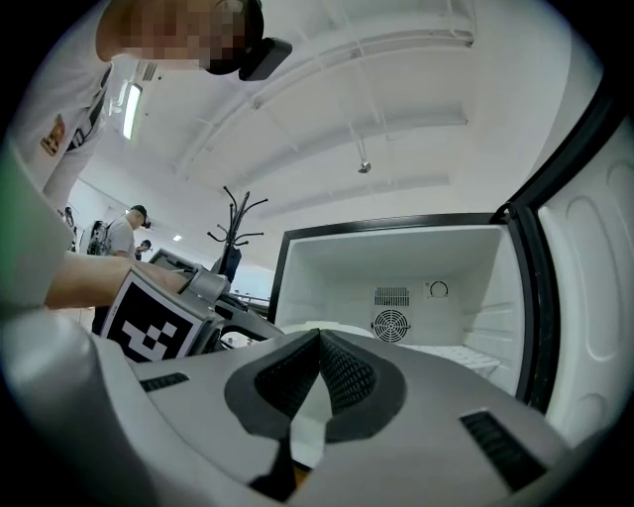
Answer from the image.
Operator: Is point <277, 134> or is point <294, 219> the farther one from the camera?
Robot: point <294, 219>
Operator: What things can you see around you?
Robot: I can see an open fridge, a coat stand, a black-and-white square marker, some people, a ceiling light and my gripper.
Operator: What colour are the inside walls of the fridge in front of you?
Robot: The inside walls of the fridge are white.
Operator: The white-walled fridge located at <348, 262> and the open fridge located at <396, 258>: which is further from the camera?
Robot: the white-walled fridge
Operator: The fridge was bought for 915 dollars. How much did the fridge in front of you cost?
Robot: The fridge cost 915 dollars.
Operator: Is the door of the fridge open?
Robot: Yes, the fridge door is open.
